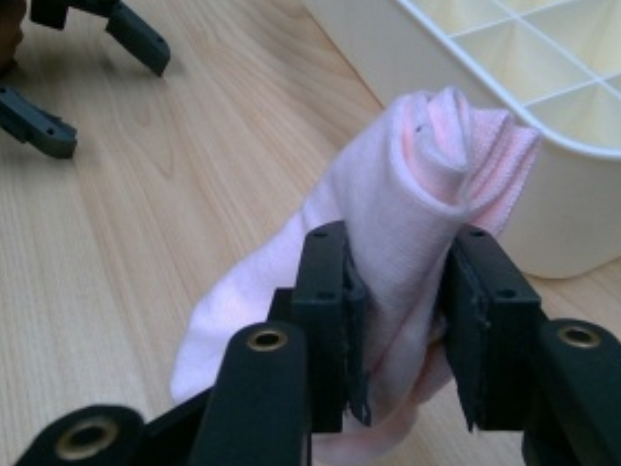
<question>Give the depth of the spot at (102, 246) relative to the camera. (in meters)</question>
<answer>approx. 0.228 meters</answer>
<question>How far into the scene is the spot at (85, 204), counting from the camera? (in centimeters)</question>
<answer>approx. 24.7 centimeters</answer>
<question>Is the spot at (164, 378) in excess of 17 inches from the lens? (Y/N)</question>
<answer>N</answer>
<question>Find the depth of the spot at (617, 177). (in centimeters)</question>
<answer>approx. 13.0 centimeters</answer>
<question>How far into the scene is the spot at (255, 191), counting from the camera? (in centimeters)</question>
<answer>approx. 23.8 centimeters</answer>
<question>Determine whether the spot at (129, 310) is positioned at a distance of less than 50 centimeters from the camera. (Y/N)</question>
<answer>Y</answer>
